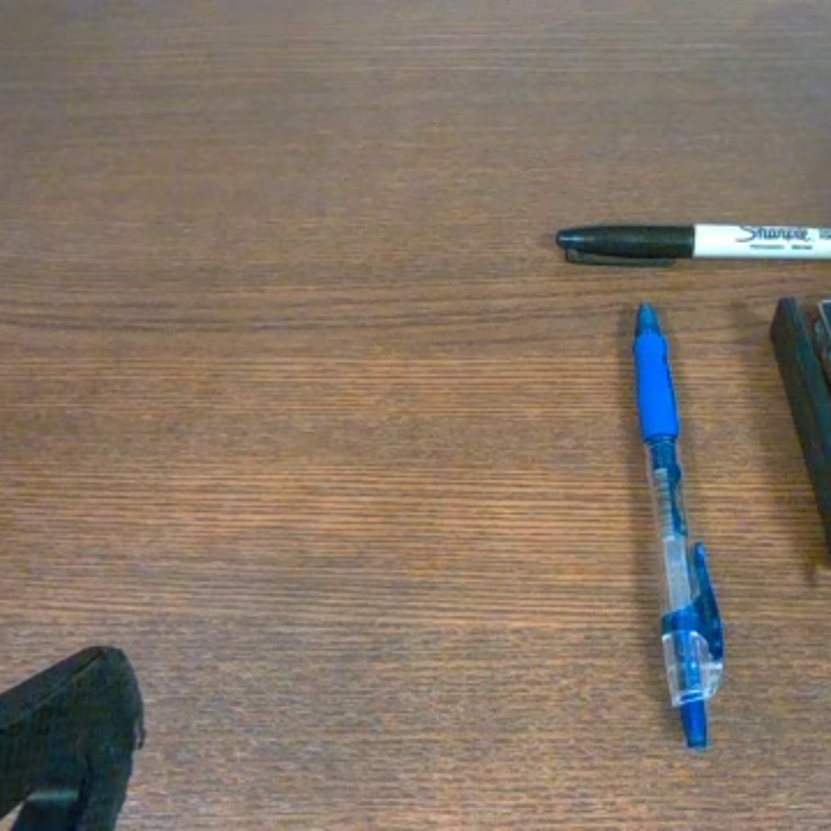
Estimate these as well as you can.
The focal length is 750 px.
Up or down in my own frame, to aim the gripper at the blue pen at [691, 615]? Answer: down
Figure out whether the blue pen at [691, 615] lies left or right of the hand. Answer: right
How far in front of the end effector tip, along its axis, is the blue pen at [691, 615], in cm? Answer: 8.6 centimetres
